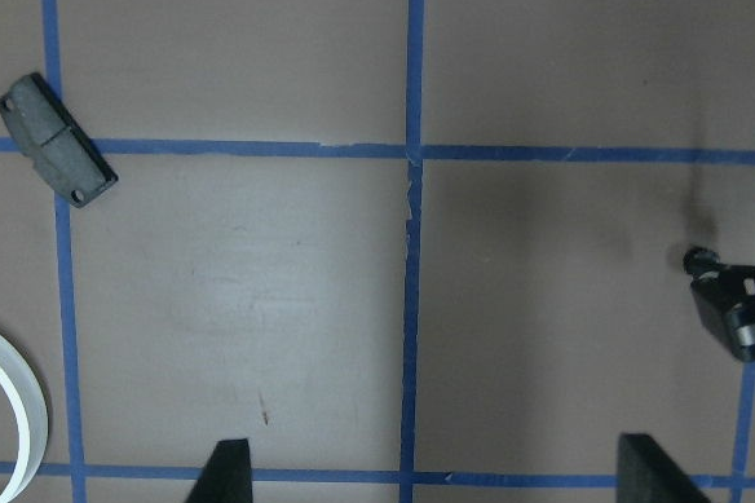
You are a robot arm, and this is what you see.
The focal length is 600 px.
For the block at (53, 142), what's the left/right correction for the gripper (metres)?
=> left: 0.231
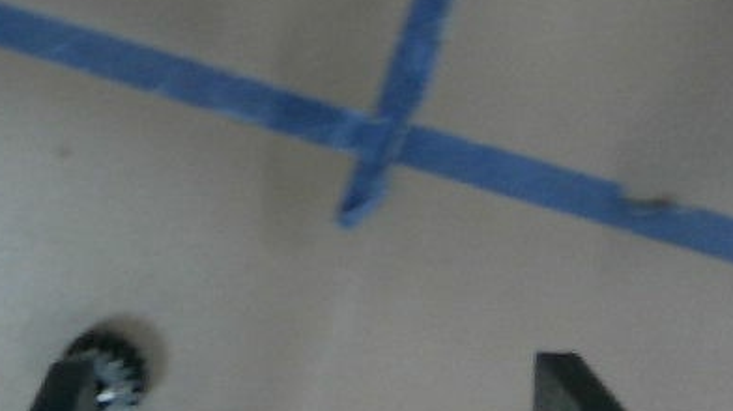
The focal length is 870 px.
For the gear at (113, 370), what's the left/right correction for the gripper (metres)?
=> left: 0.044
